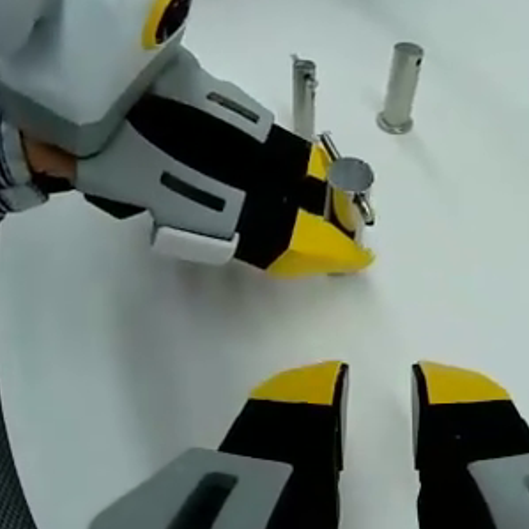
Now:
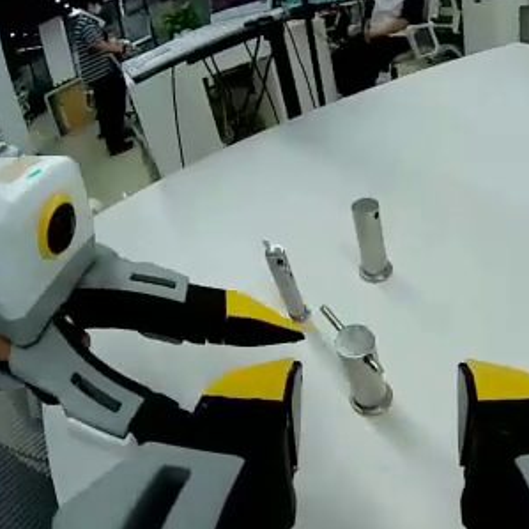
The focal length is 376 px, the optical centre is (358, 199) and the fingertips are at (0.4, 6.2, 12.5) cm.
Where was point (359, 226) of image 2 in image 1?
[396, 68]
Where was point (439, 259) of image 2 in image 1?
[460, 132]
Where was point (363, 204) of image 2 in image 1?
[407, 47]
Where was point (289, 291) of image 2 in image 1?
[303, 106]
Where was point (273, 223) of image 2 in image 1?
[302, 48]
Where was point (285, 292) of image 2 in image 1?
[299, 106]
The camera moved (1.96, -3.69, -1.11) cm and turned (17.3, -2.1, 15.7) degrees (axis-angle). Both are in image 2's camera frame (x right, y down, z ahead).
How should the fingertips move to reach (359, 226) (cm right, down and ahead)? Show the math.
Same point in image 1: (396, 68)
Lens distortion: too large to triangulate
Estimated depth ≈ 26.5 cm
Right of the camera = (x − centre x) × depth ÷ focal length = (359 − 358) × 26.5 ÷ 376 = 0.1 cm
Down from the camera = (y − centre y) × depth ÷ focal length = (226 − 199) × 26.5 ÷ 376 = 1.9 cm
From the fingertips = (right, down, depth) − fingertips = (0.1, 1.9, 26.5) − (0.4, 6.2, 12.5) = (-0.3, -4.3, 14.0) cm
Between the fingers? no
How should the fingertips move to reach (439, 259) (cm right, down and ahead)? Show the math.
Same point in image 1: (460, 132)
Lens distortion: too large to triangulate
Estimated depth ≈ 29.7 cm
Right of the camera ≈ 6.6 cm
Down from the camera ≈ 4.9 cm
From the fingertips = (right, down, depth) − fingertips = (6.6, 4.9, 29.7) − (0.4, 6.2, 12.5) = (6.2, -1.3, 17.2) cm
Between the fingers? no
